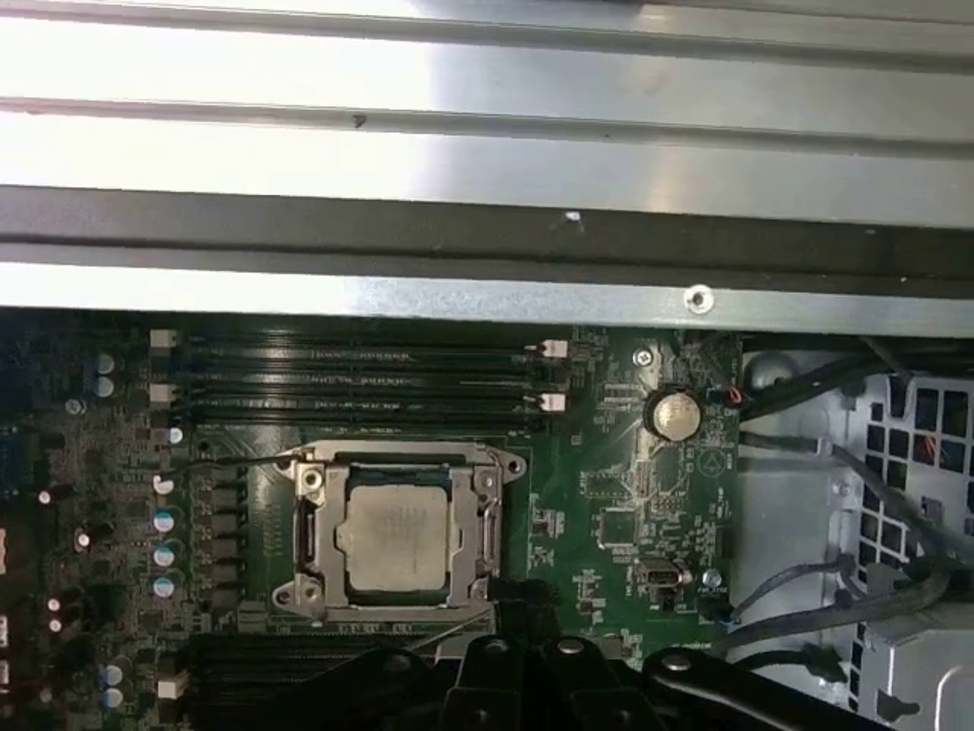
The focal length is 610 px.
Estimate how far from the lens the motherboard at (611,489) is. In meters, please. 0.258 meters
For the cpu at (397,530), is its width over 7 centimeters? no
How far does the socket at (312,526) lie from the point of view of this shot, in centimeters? 24.5 centimeters
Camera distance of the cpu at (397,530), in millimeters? 245 millimeters
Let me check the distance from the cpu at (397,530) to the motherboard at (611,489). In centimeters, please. 9.1 centimeters
